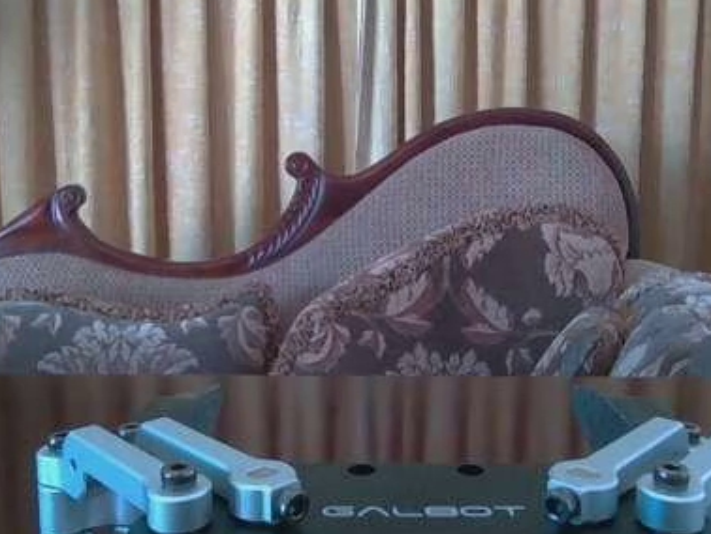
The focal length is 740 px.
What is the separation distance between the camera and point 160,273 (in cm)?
176.3

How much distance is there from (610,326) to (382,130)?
1.198 meters

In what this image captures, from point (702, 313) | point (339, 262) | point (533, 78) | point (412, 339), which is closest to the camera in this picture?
point (702, 313)

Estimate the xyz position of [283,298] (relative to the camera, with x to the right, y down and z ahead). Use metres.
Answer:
(-0.161, 0.068, 1.651)

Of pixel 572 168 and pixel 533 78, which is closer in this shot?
pixel 572 168

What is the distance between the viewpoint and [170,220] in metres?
2.311

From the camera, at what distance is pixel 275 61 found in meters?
2.224

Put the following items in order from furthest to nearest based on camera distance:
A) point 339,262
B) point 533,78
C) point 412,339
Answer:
point 533,78 → point 339,262 → point 412,339

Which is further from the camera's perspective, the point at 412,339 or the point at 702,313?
the point at 412,339

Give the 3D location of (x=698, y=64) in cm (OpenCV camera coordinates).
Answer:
(106.7, -63.0, 223.8)

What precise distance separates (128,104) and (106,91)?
0.080 m

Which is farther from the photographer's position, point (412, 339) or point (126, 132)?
point (126, 132)

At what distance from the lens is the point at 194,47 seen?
7.232 ft

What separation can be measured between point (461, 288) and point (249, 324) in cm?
45.3

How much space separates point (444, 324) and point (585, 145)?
0.589 meters

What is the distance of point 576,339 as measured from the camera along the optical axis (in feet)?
3.906

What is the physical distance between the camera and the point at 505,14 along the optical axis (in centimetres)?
222.4

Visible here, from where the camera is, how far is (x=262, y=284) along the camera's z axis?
5.342ft

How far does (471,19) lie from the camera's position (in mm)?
2235

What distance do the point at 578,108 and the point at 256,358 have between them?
1.330 meters

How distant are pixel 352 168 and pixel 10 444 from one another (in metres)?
1.843

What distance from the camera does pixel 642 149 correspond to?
2275 mm

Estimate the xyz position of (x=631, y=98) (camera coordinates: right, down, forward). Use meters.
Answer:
(0.855, -0.523, 2.245)
